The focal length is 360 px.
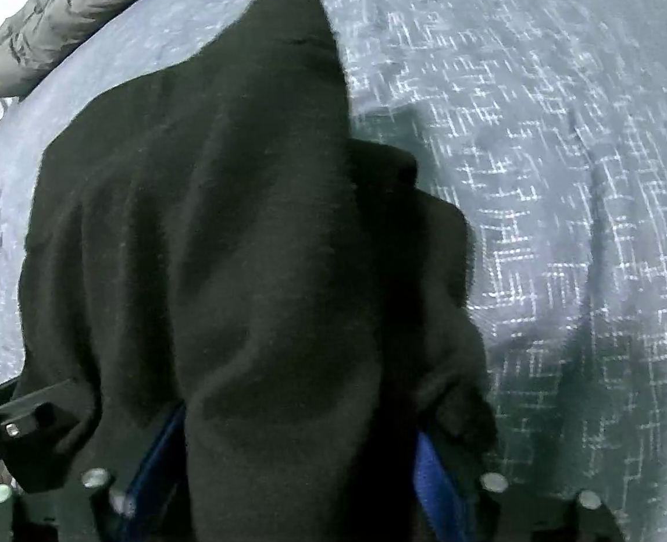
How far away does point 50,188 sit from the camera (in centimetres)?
12.6

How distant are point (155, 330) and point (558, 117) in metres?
0.182

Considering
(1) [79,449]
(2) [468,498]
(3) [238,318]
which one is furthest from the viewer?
(1) [79,449]

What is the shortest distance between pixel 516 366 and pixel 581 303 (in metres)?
0.032

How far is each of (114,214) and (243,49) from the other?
0.226 ft

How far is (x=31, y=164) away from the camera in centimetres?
33.7

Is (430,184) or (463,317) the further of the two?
(430,184)

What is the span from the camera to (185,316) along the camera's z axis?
0.088m

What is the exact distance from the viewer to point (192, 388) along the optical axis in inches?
3.45

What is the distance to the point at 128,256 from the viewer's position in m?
0.095

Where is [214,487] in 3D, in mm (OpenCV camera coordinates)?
(-28, 53, 73)

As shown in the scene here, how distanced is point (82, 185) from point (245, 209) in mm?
81

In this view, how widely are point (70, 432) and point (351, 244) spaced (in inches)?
5.16

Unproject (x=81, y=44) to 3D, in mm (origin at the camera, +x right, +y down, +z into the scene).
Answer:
(-571, -578, 568)

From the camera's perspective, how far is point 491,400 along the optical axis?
10.1cm

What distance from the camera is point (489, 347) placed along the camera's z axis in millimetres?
107

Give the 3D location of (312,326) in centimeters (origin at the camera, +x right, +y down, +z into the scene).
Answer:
(-0.5, 1.2, 7.9)

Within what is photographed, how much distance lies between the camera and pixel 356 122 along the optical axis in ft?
0.525

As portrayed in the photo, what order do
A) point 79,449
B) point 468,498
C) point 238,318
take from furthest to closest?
1. point 79,449
2. point 238,318
3. point 468,498

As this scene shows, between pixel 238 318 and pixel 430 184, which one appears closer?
pixel 238 318

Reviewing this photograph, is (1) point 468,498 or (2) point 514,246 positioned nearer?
(1) point 468,498

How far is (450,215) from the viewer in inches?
4.89

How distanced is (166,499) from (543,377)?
118mm
